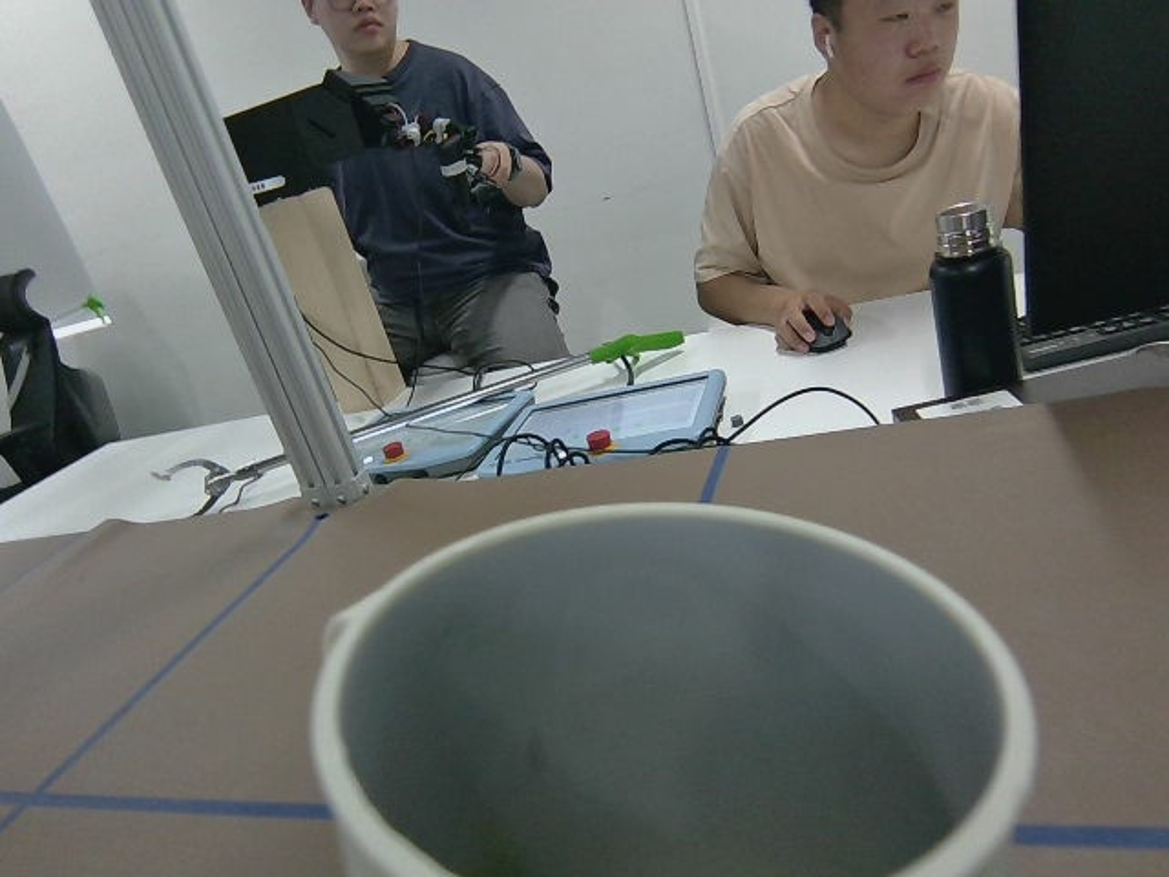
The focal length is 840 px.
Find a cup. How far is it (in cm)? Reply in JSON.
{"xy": [671, 689], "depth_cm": 13.8}
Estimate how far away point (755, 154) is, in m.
1.321
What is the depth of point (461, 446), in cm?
114.6
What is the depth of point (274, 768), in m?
0.500
